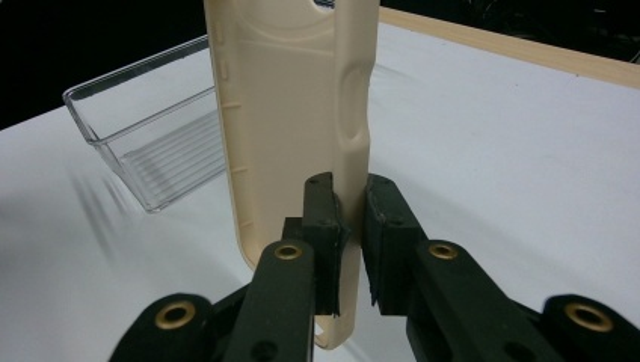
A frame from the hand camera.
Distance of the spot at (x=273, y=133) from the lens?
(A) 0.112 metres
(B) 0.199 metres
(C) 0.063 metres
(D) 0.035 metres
A
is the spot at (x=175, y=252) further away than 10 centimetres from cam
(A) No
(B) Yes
B
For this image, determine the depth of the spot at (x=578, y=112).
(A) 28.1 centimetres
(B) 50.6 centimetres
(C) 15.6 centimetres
A
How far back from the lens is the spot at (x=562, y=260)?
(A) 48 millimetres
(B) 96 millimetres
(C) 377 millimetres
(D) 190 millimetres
D
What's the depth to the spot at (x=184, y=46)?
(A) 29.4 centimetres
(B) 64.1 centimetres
A
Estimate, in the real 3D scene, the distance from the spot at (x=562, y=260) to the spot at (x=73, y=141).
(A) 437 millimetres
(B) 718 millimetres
A
